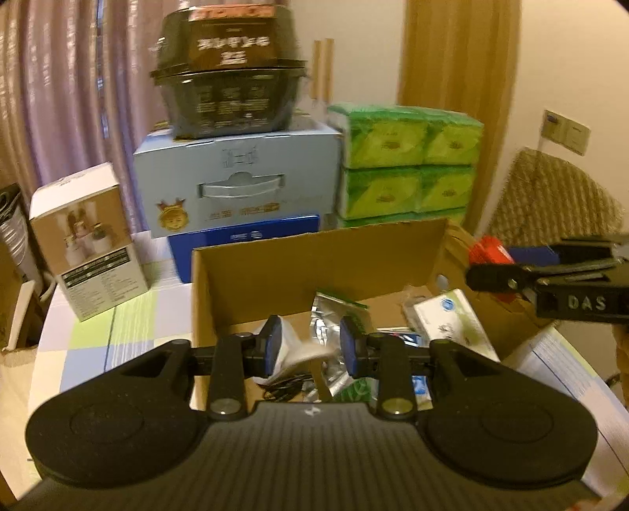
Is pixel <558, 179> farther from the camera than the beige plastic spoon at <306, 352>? Yes.
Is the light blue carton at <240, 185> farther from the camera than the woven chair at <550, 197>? No.
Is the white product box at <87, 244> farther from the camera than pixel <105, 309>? No.
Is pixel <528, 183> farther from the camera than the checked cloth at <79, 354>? Yes.
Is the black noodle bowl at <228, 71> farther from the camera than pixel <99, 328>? No.
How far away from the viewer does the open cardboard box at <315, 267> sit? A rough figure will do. 35 cm.
